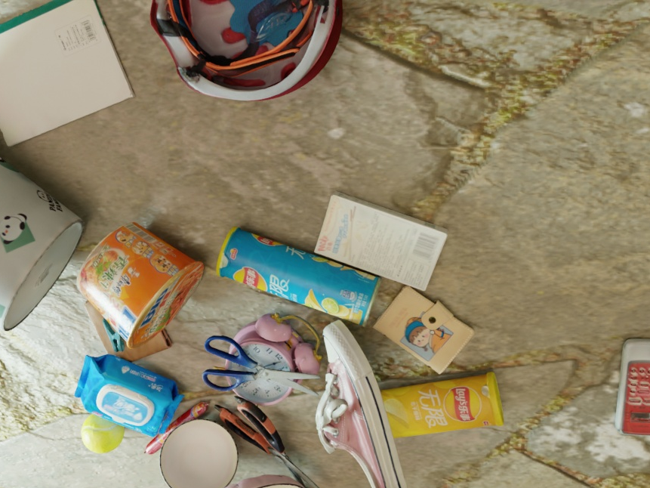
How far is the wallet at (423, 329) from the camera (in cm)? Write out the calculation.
Edges: (390, 303), (459, 352)
True span ≈ 11.4 cm
Span in pixels = sqrt((459 - 390)^2 + (352 - 303)^2) = 85 px
Focal length ≈ 690 px
Depth = focal length * true span / span in pixels = 690 * 11.4 / 85 = 92.5 cm
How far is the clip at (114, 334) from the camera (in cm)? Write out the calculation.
Edges: (104, 318), (118, 352)
True span ≈ 5.5 cm
Span in pixels = sqrt((118 - 104)^2 + (352 - 318)^2) = 37 px
Depth = focal length * true span / span in pixels = 690 * 5.5 / 37 = 102.6 cm
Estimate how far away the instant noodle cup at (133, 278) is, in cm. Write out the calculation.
Edges: (197, 261), (126, 347)
True span ≈ 15.2 cm
Span in pixels = sqrt((197 - 126)^2 + (347 - 261)^2) = 112 px
Depth = focal length * true span / span in pixels = 690 * 15.2 / 112 = 93.6 cm
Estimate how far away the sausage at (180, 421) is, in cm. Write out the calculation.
Edges: (145, 452), (208, 401)
True span ≈ 12.7 cm
Span in pixels = sqrt((208 - 145)^2 + (452 - 401)^2) = 81 px
Depth = focal length * true span / span in pixels = 690 * 12.7 / 81 = 108.2 cm
